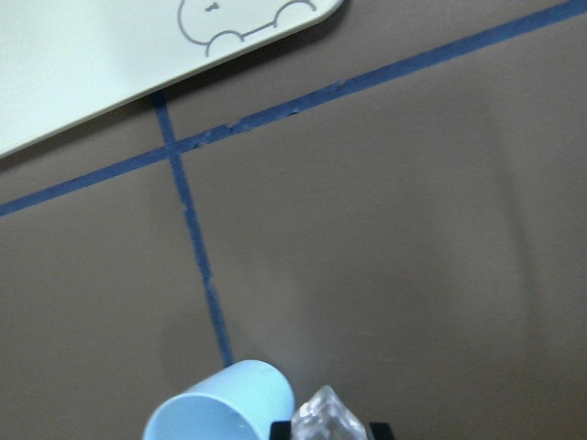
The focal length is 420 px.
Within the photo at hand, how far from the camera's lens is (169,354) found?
1.076ft

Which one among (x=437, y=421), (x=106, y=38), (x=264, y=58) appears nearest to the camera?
(x=437, y=421)

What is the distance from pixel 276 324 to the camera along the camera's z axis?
0.997 ft

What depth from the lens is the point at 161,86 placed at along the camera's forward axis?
1.031ft

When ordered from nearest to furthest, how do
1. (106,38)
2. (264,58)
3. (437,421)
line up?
(437,421), (264,58), (106,38)

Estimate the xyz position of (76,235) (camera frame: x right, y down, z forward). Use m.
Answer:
(-0.179, 0.014, 0.348)

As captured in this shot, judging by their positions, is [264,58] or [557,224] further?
[264,58]

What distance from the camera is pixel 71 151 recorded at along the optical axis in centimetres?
34.6

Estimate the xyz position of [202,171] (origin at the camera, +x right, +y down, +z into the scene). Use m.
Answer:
(-0.069, -0.035, 0.315)

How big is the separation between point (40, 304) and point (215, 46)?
260mm

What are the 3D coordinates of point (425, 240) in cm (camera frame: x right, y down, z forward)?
(8.4, 1.4, 27.4)

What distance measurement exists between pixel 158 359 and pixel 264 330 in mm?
93

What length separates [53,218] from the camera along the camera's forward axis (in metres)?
0.353

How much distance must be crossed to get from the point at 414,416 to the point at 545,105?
0.212 metres

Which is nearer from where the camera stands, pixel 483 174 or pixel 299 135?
pixel 483 174

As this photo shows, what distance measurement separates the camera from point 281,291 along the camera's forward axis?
302mm

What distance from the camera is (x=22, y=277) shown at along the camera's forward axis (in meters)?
0.365

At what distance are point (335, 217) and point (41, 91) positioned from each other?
10.47 inches

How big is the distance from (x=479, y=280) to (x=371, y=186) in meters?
0.090

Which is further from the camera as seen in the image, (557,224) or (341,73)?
(341,73)

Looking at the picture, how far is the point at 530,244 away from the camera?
0.258 meters

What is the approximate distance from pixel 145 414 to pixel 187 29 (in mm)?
299

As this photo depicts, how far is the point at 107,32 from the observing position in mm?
332
